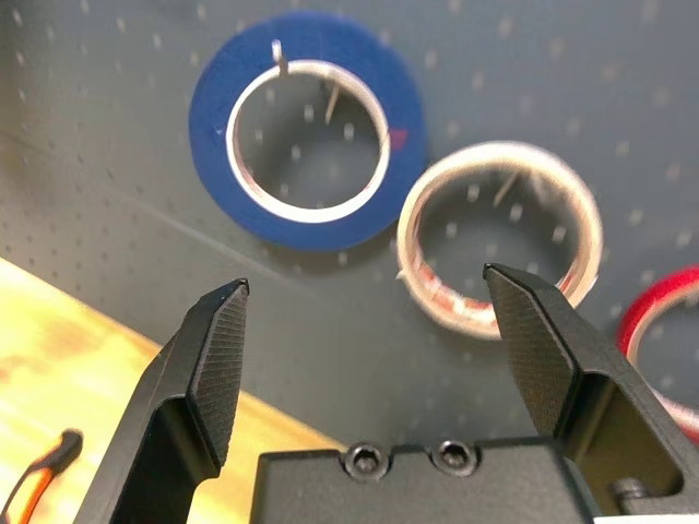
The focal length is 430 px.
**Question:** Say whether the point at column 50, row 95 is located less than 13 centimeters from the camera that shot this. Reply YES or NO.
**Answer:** NO

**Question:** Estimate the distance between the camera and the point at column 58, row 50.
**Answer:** 28.3 centimeters

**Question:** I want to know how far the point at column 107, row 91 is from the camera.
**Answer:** 28.7 centimeters

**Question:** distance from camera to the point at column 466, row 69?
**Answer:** 22.0 centimeters

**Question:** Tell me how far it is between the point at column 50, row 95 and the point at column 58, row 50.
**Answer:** 3.4 centimeters

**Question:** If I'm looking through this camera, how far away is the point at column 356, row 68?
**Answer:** 22.5 centimeters

